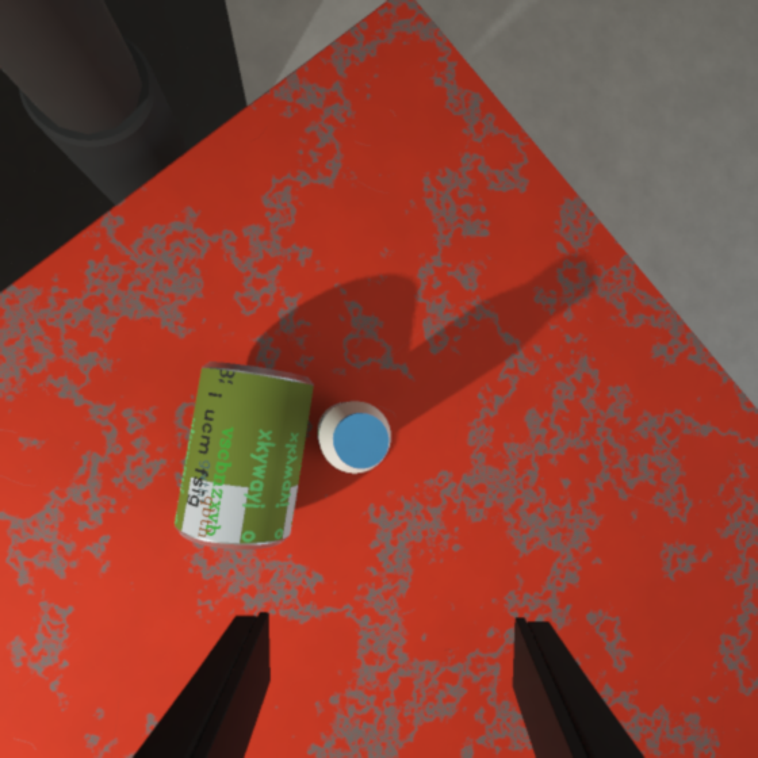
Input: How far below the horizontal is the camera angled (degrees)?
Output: 81°
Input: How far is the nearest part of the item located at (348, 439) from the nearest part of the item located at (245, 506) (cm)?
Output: 0.8 cm
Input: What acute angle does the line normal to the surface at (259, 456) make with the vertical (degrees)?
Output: 18°
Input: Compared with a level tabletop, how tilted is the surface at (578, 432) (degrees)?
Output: 0°
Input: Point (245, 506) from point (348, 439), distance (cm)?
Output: 8.2 cm
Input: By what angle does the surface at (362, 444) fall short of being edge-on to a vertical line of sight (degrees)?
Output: 90°
